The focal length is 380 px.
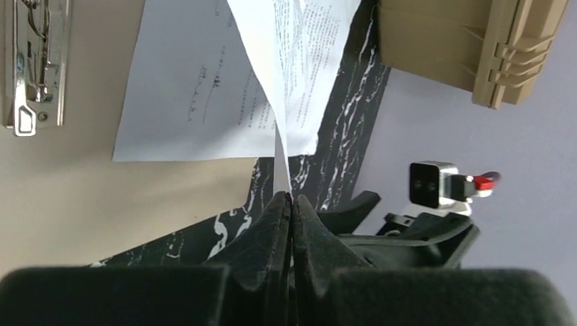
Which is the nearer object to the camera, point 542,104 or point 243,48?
point 243,48

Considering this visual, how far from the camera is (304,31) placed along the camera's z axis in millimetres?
392

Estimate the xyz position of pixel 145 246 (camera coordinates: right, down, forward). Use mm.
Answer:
(-116, 68, 313)

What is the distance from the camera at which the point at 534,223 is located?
615 millimetres

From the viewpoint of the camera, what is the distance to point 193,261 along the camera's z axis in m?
0.38

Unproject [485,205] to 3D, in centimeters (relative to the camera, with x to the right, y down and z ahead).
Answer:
(34.0, 7.3, 65.0)

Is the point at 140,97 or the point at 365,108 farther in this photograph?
the point at 365,108

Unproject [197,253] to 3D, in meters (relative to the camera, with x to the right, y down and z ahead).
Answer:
(-0.089, 0.089, 0.378)

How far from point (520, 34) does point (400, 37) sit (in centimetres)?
15.7

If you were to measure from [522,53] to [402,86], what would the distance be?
0.940 feet

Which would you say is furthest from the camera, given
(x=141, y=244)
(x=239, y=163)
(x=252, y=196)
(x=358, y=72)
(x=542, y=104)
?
(x=542, y=104)

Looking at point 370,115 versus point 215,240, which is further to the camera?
point 370,115

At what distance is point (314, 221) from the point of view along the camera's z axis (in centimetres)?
11.1

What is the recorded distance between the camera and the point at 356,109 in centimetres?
59.2

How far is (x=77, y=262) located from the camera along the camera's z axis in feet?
0.86

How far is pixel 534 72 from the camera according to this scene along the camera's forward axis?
17.89 inches

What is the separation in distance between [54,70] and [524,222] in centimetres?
68.2

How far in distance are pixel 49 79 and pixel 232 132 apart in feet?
0.56

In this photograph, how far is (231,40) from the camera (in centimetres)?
31.1

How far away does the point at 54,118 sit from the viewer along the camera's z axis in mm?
215

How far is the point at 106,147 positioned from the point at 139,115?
1.20 inches

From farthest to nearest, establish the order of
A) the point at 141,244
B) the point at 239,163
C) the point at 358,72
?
the point at 358,72 > the point at 239,163 > the point at 141,244

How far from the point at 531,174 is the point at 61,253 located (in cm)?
65.4
